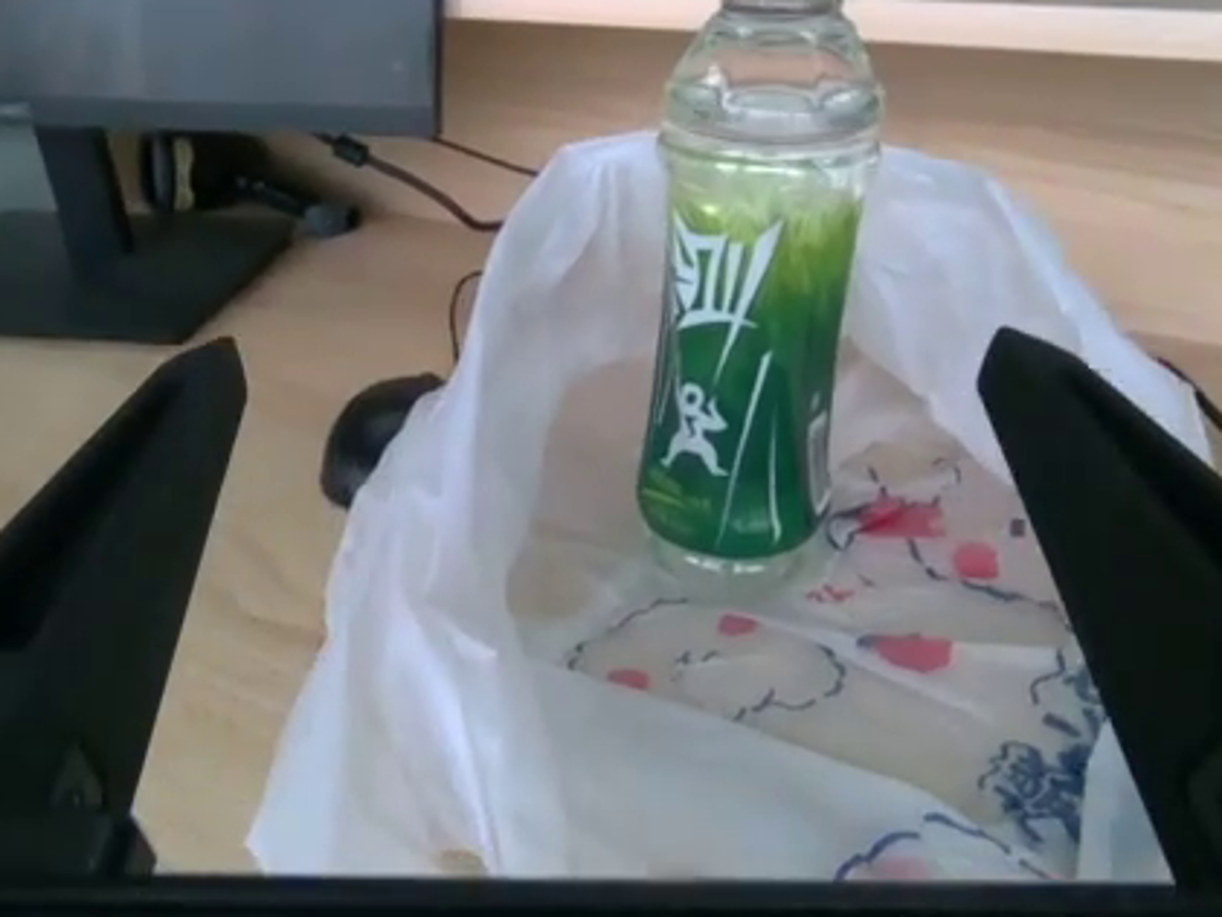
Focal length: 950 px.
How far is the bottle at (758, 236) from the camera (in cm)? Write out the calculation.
Real size ≈ 5.5 cm
Endpoints: (669, 229), (854, 244)
Size in pixels = √((854 - 669)² + (244 - 229)²) = 186 px
Depth = focal length × real size / size in pixels = 950 × 5.5 / 186 = 28.1 cm
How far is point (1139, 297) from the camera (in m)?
0.526
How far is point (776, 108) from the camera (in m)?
0.262
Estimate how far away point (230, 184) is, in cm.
71.6
